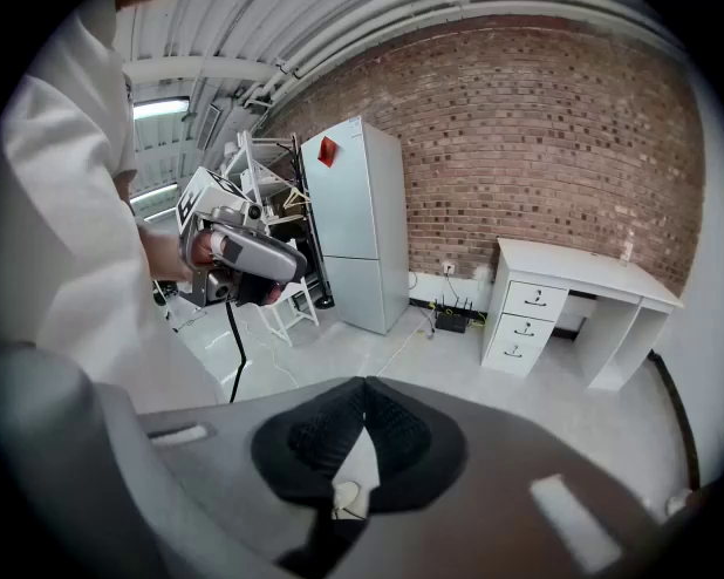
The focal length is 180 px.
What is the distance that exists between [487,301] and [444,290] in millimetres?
399

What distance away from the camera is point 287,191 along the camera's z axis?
2147mm

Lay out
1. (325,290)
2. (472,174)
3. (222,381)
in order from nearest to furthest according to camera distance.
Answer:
1. (472,174)
2. (222,381)
3. (325,290)

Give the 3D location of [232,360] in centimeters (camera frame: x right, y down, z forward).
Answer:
(-126.2, 68.9, 143.6)

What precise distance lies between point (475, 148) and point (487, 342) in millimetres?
1339

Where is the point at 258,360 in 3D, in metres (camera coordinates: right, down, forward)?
(-0.931, 0.635, 1.397)

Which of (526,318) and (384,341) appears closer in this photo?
(526,318)

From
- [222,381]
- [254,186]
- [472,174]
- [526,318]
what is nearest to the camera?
[526,318]

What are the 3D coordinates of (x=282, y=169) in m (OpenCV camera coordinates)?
(-1.088, -1.642, 2.032)

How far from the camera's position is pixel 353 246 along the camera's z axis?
3.907 ft

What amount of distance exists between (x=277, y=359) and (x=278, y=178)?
6.198 ft

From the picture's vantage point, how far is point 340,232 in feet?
3.923

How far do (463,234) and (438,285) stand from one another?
0.504m

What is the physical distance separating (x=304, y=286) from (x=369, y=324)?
26.75 inches

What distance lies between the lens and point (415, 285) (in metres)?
1.697

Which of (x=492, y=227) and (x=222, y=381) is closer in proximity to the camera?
(x=492, y=227)

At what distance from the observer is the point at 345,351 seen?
1.395 metres

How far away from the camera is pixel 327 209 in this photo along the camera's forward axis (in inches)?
45.53

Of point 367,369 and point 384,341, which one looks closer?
point 367,369

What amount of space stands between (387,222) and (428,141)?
2.464 feet

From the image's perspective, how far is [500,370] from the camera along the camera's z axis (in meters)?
0.946

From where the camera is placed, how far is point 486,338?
1054 mm

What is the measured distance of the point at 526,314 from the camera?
2.345 ft
